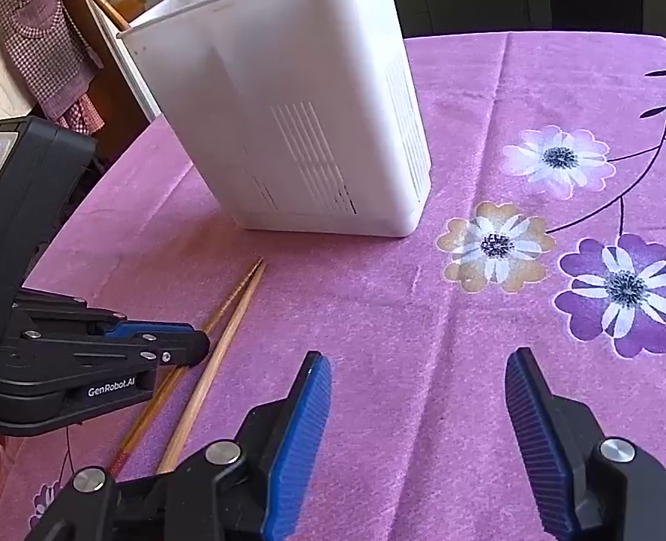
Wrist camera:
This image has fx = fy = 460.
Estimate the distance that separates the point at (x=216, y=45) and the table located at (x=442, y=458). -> Roughly 0.206 metres in a straight line.
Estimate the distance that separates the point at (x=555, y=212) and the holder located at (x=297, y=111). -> Roughly 0.150 metres in a straight line.
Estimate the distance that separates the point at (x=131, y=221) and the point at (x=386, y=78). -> Roughly 0.284 metres in a straight line.
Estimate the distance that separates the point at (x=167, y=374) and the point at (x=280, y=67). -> Roughly 0.178 metres in a straight line.
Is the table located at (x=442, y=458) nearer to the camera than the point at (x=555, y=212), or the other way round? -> Should be the table located at (x=442, y=458).
